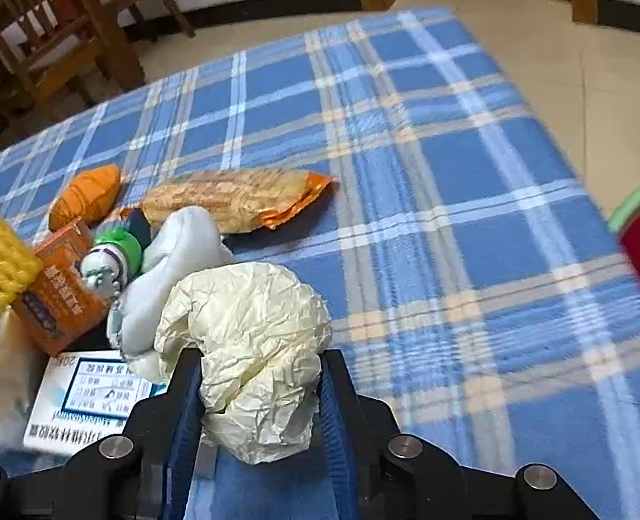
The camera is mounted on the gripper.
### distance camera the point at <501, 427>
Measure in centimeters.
The camera is 13.4 cm from the point at <501, 427>.

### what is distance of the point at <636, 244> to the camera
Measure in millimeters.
About 223 mm.

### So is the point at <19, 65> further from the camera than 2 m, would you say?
no

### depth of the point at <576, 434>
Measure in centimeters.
Roughly 12.4 cm from the viewpoint.

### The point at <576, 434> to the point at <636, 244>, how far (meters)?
That's roughly 0.160 m.

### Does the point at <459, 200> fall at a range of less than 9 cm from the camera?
no

